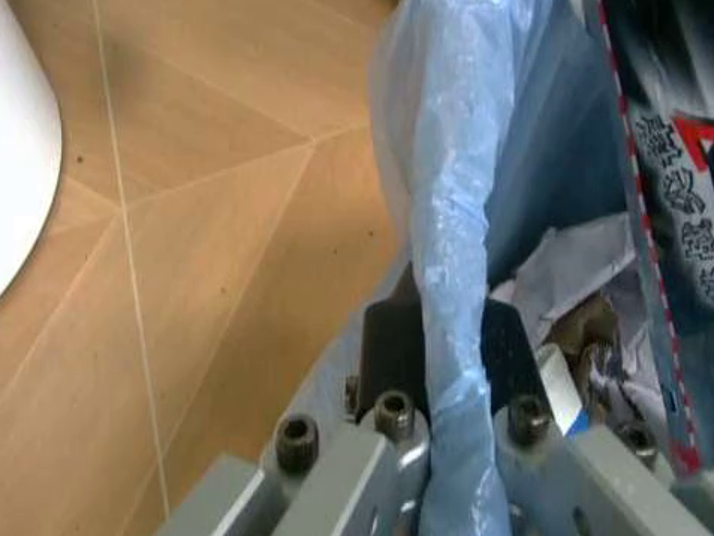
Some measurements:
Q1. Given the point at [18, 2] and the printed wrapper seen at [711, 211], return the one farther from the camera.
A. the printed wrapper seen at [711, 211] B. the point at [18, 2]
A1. B. the point at [18, 2]

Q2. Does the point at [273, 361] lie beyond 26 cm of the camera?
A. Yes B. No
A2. A. Yes

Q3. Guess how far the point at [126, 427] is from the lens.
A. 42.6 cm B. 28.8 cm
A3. A. 42.6 cm

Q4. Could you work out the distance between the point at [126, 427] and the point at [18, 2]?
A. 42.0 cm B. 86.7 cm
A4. A. 42.0 cm

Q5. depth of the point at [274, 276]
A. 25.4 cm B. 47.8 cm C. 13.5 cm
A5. B. 47.8 cm

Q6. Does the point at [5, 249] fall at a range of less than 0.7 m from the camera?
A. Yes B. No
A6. A. Yes

